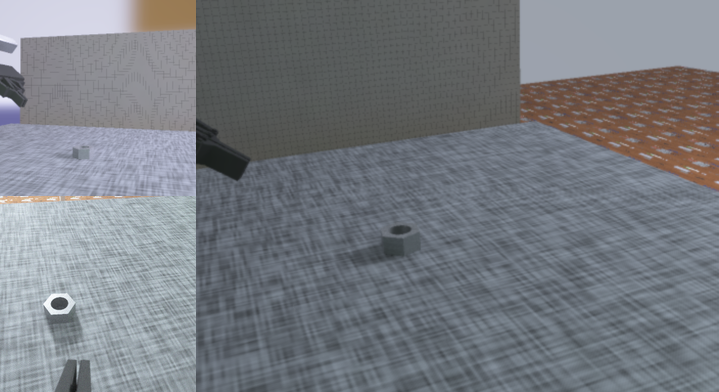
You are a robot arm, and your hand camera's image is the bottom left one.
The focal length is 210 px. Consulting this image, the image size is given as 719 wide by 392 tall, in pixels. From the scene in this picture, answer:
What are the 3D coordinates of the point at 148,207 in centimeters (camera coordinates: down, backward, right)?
(-24.9, -59.6, 14.5)

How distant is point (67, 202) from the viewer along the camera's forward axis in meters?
0.579

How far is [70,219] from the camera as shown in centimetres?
51.0

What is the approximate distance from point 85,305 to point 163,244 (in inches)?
9.98

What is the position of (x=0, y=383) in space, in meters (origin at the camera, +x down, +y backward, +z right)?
(0.098, -0.223, -0.107)

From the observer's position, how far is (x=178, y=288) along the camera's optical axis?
35.6 cm

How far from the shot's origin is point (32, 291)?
0.324 m

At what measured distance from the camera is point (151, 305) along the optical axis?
1.061 ft

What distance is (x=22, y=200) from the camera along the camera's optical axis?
2340mm

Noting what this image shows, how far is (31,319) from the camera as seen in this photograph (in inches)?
11.25

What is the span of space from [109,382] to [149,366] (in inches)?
2.13

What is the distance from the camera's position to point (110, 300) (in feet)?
1.063

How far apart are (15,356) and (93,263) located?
0.217 metres

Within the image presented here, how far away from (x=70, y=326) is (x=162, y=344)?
125 mm

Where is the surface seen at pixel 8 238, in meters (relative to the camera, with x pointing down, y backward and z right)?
(-0.116, -0.427, -0.188)

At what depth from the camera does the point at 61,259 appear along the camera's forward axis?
391 millimetres
